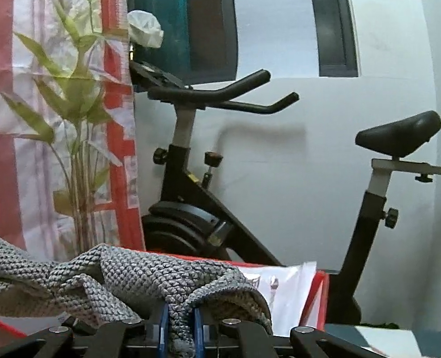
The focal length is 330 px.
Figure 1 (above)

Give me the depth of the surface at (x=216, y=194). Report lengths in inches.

50.8in

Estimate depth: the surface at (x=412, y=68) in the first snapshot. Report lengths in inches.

38.5in

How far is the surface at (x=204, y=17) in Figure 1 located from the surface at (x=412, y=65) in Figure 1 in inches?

36.9in

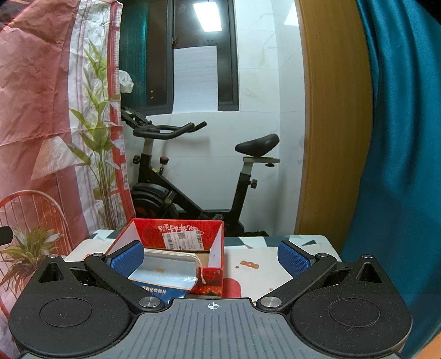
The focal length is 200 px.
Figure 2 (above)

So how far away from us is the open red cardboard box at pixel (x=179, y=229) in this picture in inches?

26.4in

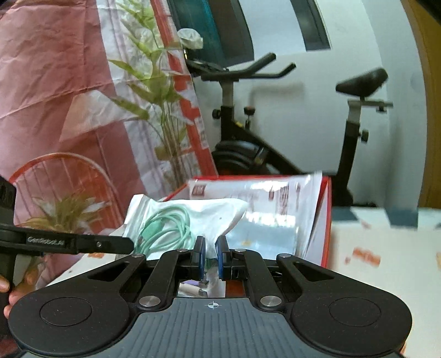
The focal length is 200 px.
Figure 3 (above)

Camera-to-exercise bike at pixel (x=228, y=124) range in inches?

38.3in

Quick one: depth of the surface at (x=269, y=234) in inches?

13.5in

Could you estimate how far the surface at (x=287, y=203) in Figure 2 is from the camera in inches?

44.4in

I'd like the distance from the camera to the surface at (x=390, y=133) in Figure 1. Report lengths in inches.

29.6in

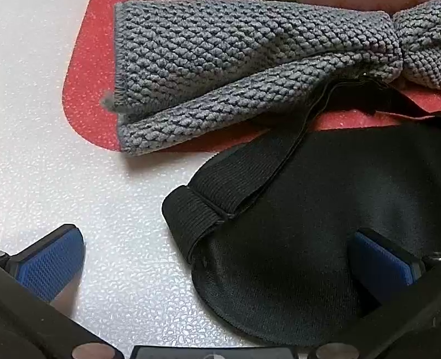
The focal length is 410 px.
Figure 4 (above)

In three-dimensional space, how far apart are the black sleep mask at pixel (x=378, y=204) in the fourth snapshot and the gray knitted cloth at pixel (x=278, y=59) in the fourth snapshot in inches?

3.0in

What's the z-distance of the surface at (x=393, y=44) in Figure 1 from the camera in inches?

39.1in

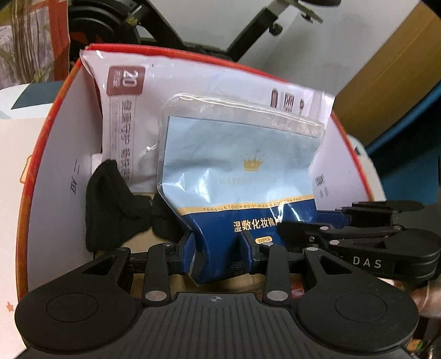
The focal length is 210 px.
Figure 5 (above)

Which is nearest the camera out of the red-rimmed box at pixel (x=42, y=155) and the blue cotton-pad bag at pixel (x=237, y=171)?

The red-rimmed box

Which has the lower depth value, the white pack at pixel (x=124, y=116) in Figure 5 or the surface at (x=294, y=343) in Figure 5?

The surface at (x=294, y=343) in Figure 5

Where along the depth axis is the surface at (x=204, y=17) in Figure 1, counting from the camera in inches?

57.1in

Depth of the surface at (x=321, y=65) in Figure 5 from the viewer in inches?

24.6in

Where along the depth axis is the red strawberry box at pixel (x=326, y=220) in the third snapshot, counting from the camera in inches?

9.4in

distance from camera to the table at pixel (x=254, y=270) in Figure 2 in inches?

23.9in

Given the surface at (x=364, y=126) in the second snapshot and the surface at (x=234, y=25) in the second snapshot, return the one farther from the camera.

The surface at (x=234, y=25) in the second snapshot

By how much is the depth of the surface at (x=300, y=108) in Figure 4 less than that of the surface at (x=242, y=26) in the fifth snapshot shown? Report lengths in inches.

22.8in

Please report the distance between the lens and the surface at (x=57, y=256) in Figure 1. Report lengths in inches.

27.1in

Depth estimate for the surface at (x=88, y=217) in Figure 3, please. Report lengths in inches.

21.0in

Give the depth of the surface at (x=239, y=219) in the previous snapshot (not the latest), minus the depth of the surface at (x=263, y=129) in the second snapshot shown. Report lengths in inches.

-45.6in

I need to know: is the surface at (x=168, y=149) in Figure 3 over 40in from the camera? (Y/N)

N

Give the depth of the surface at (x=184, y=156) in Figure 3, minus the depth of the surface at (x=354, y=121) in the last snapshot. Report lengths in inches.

10.2in

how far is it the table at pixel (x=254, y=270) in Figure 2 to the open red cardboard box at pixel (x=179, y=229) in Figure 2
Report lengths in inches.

10.9in

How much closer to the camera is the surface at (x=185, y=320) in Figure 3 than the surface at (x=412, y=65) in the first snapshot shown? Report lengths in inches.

36.6in

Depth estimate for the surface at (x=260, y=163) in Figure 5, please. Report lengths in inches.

7.2in

